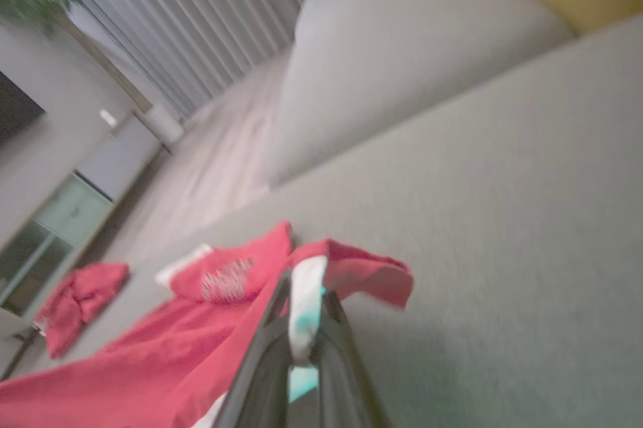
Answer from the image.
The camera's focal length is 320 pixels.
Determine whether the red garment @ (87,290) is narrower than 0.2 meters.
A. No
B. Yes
B

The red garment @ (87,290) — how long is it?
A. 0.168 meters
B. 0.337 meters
A

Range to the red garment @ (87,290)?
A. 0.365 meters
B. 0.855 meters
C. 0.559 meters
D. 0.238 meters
C

